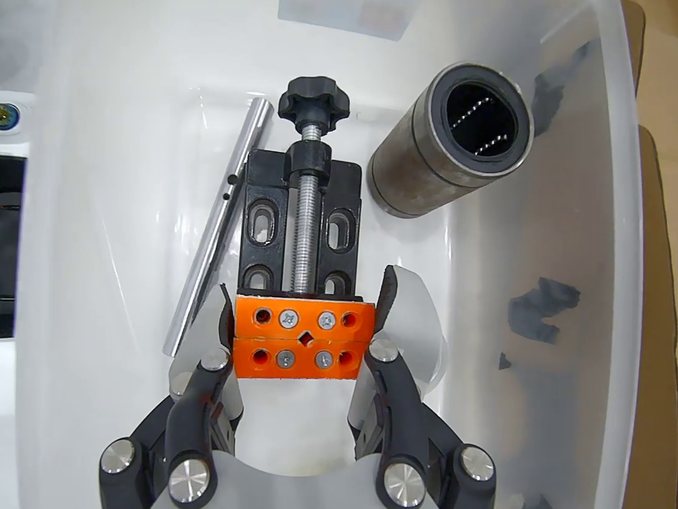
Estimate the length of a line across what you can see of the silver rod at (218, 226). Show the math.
Physical size ~ 16.0 cm
Opposite edges: (172, 355), (264, 99)
Apparent size = sqrt((264 - 172)**2 + (355 - 99)**2) = 272 px
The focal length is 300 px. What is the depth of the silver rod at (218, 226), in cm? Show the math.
Depth = focal length * physical size / apparent size = 300 * 16.0 / 272 = 17.6 cm
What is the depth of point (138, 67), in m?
0.168
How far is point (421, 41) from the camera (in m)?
0.181
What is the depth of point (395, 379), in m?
0.080
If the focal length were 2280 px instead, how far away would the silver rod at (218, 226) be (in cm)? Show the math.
Depth = focal length * physical size / apparent size = 2280 * 16.0 / 272 = 134.1 cm
